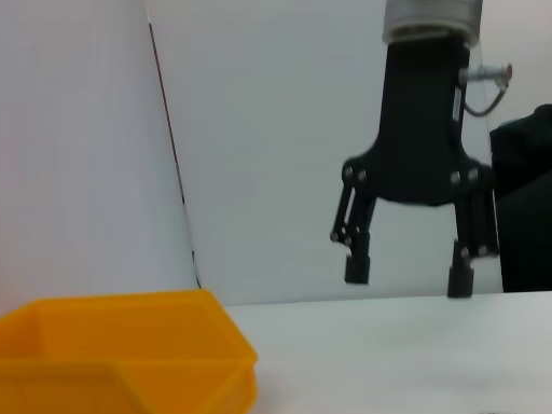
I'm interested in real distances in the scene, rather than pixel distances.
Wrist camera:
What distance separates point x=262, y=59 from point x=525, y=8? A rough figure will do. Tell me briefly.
Somewhere around 1422 mm.
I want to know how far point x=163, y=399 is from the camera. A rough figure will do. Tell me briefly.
It's roughly 573 mm from the lens.
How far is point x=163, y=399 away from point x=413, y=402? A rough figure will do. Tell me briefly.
About 216 mm.
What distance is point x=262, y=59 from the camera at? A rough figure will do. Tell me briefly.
Its depth is about 821 mm.
